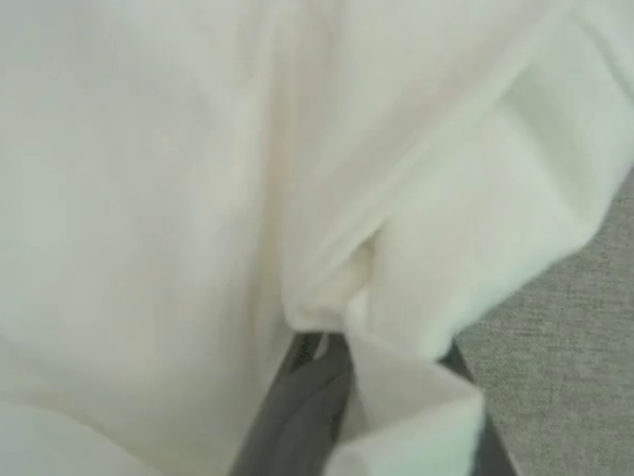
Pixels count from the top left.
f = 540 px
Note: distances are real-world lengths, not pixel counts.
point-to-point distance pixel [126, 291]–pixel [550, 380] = 109 mm.
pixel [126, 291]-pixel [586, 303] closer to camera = Pixel [126, 291].
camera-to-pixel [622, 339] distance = 142 mm.
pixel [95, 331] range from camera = 116 mm.
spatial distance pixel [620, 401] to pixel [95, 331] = 135 mm.
